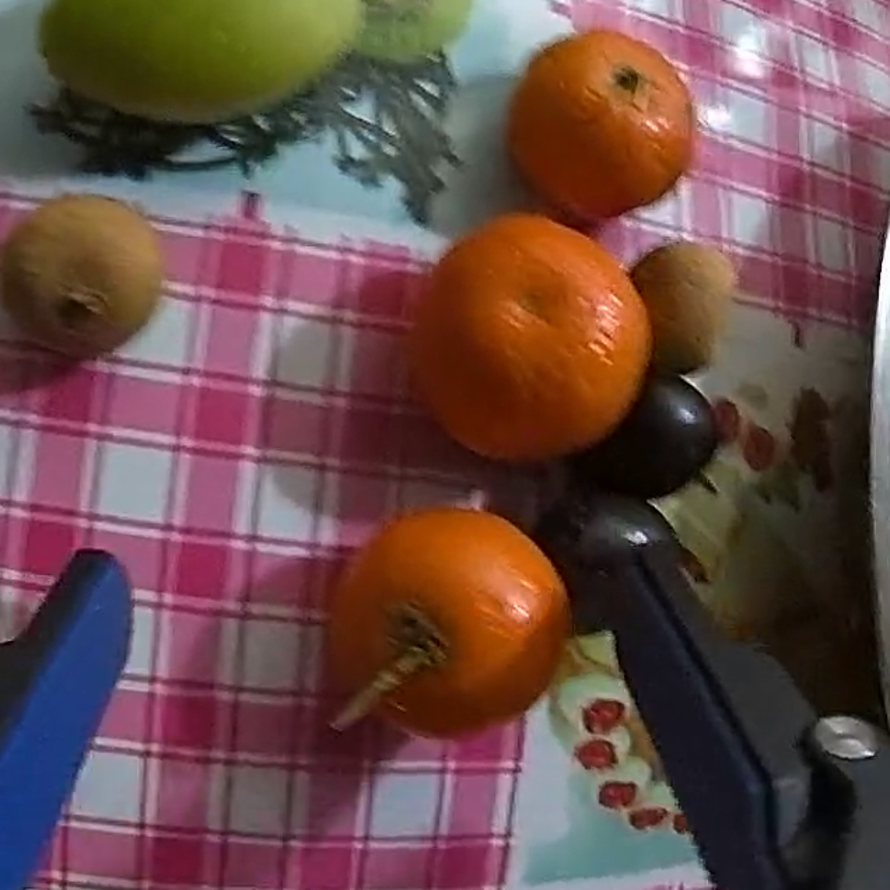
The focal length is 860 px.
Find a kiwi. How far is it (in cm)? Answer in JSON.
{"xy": [81, 260], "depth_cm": 12.3}
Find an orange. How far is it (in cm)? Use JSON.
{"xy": [532, 336], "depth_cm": 12.8}
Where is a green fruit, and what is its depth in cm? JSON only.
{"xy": [221, 7], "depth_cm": 12.7}
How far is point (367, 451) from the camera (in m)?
0.151
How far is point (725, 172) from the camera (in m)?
0.184
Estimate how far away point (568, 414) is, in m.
0.130
